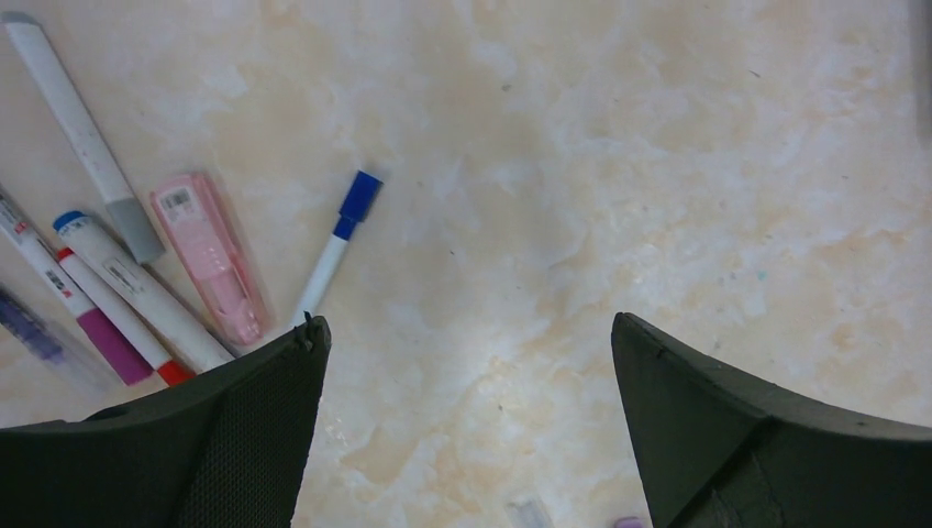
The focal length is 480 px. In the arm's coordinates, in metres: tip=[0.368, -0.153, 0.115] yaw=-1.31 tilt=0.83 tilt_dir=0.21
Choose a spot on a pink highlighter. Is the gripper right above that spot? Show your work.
Pink highlighter: pixel (186, 204)
Going straight down, the gripper lands at: (463, 293)
Offset right in the picture ≈ -0.129 m
Offset up in the picture ≈ 0.044 m
Picture right, in the arm's axes = (cos(yaw), sin(yaw)) = (cos(-1.31), sin(-1.31)) = (0.258, -0.966)
Picture up, in the arm's axes = (-sin(yaw), cos(yaw)) = (0.966, 0.258)
Move = offset right × picture right + offset up × picture up = -0.129 × (0.258, -0.966) + 0.044 × (0.966, 0.258) = (0.009, 0.136) m
New position = tip + move = (0.368, -0.153) + (0.009, 0.136) = (0.377, -0.017) m
Distance to move = √(0.009² + 0.136²) = 0.136 m
Lined up (within 0.02 m)? 0.136 ≥ 0.02, so no
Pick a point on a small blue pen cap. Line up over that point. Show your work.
Small blue pen cap: pixel (361, 197)
Going straight down, the gripper lands at: (463, 293)
Offset right in the picture ≈ -0.049 m
Offset up in the picture ≈ 0.047 m
Picture right, in the arm's axes = (cos(yaw), sin(yaw)) = (cos(-1.31), sin(-1.31)) = (0.258, -0.966)
Picture up, in the arm's axes = (-sin(yaw), cos(yaw)) = (0.966, 0.258)
Move = offset right × picture right + offset up × picture up = -0.049 × (0.258, -0.966) + 0.047 × (0.966, 0.258) = (0.033, 0.059) m
New position = tip + move = (0.368, -0.153) + (0.033, 0.059) = (0.401, -0.094) m
Distance to move = √(0.033² + 0.059²) = 0.068 m
Lined up already (within 0.02 m)? 0.068 ≥ 0.02, so no
